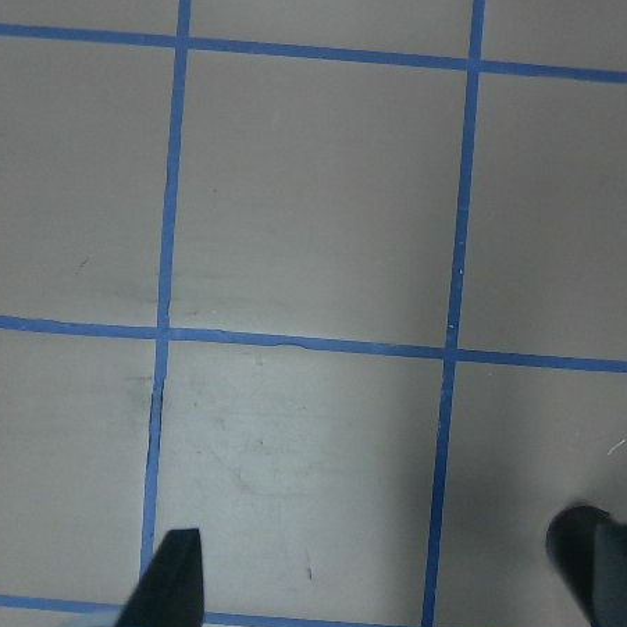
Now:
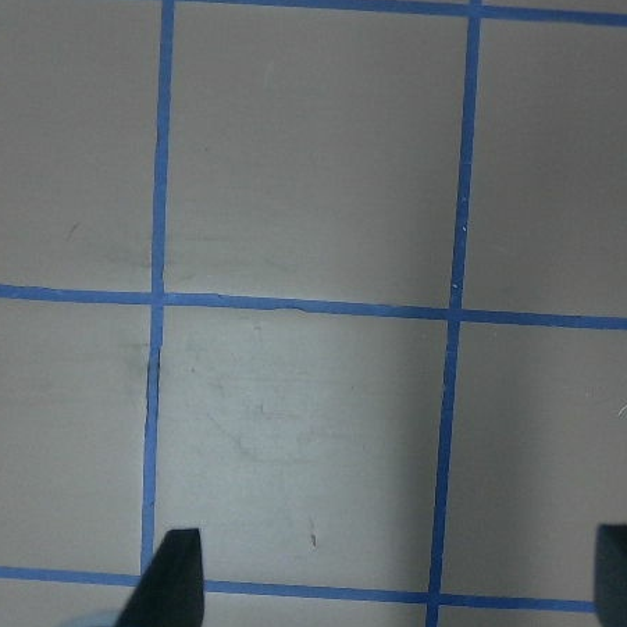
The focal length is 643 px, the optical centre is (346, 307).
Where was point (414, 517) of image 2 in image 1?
[409, 552]
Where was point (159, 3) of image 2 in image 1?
[172, 51]
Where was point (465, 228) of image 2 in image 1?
[461, 271]
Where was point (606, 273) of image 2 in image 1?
[597, 316]
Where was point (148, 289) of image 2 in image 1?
[153, 324]
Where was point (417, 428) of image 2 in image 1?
[413, 464]
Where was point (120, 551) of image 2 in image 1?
[119, 582]
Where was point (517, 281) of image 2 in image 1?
[512, 323]
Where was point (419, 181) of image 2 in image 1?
[418, 225]
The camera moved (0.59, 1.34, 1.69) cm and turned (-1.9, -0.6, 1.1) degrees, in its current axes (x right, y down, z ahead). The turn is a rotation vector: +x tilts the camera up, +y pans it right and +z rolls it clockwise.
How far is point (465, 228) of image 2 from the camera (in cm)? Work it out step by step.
In image 1: (461, 271)
Lens distortion: small
With the camera's turn undone = (461, 271) rotated by (1.9, 0.6, -1.1) degrees = (467, 247)
Disparity in y = 247 - 228 = 19 px
Pixels from centre = 247 - 307 = -60 px
Depth = (focal length × move down - pixels from centre × move ahead) / disparity = (643 × 1.34 - (-60) × 1.69) / 19 = (861.62 - (-101.4)) / 19 = 963.02 / 19 = 50.7 cm
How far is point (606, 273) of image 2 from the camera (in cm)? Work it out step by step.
In image 1: (597, 316)
Lens distortion: small
With the camera's turn undone = (597, 316) rotated by (1.9, 0.6, -1.1) degrees = (605, 290)
Disparity in y = 290 - 273 = 17 px
Pixels from centre = 290 - 307 = -17 px
Depth = (focal length × move down - pixels from centre × move ahead) / disparity = (643 × 1.34 - (-17) × 1.69) / 17 = (861.62 - (-28.73)) / 17 = 890.35 / 17 = 52.4 cm
